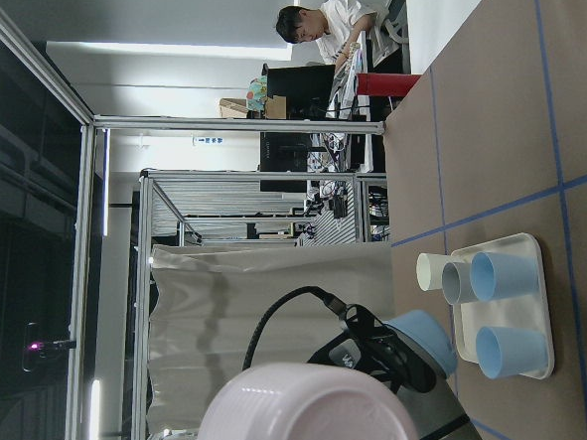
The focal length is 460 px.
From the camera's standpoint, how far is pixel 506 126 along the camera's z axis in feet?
2.556

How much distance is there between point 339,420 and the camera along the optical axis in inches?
10.49

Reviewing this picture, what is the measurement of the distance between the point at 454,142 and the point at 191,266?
1.297 m

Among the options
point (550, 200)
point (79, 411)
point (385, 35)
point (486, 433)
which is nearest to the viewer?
point (550, 200)

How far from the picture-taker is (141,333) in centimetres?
189.4

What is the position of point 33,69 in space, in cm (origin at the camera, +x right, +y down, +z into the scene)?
(-59.2, -34.4, 105.2)

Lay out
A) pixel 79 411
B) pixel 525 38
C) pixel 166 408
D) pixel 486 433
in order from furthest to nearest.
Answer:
pixel 166 408, pixel 79 411, pixel 486 433, pixel 525 38

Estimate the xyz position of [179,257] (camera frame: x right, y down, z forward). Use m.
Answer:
(-0.483, 0.160, 1.956)

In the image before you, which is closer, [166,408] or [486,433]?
[486,433]

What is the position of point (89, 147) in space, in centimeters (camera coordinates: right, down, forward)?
(-60.5, -21.6, 137.6)

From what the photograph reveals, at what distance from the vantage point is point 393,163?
138.9cm

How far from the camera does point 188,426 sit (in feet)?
6.123

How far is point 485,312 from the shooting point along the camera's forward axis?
0.852 meters

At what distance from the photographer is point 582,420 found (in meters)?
0.604

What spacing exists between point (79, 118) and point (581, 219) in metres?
1.275

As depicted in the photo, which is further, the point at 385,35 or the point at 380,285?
the point at 385,35

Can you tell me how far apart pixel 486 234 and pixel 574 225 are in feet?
0.776

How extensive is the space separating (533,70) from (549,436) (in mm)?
553

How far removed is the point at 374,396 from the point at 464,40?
2.806ft

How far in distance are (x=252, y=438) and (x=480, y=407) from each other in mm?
765

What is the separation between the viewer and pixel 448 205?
100.9cm

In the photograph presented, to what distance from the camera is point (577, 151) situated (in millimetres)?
608
